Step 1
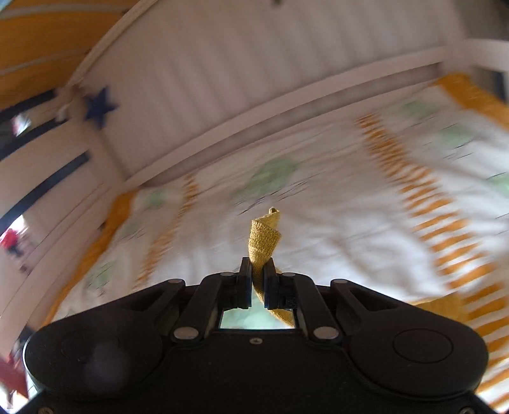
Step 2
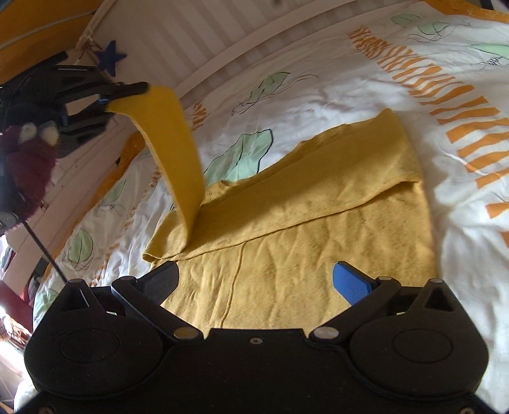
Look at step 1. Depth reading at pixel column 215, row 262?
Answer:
around 59.2 cm
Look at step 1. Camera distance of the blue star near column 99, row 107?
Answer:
around 99.5 cm
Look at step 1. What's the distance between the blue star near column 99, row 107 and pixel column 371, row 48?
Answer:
around 135.1 cm
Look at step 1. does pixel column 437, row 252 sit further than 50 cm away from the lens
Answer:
no
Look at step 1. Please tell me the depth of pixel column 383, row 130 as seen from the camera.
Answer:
around 68.3 cm
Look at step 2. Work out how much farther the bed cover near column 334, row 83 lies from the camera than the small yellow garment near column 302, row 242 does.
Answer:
around 25.4 cm
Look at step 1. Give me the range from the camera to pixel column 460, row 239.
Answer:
around 27.7 cm
